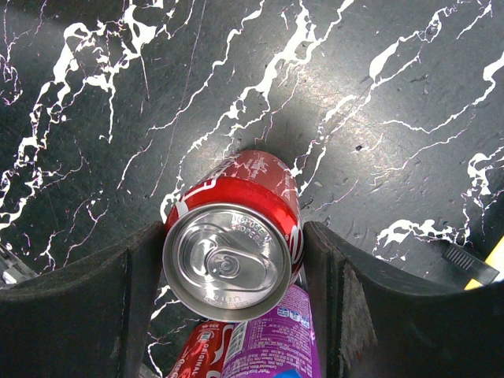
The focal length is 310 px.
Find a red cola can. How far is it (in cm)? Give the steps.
Location: (233, 248)
Opposite edges: (167, 236), (302, 236)
Size in the image = 302 - 167 = 135 px
True size ≈ 5.6 cm
Depth = focal length * true size / size in the image = 310 * 5.6 / 135 = 12.9 cm
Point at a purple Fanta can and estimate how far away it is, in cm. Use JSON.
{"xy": [272, 346], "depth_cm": 18.3}
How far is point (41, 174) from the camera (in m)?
0.27
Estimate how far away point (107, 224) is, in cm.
27.2
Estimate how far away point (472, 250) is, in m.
0.23
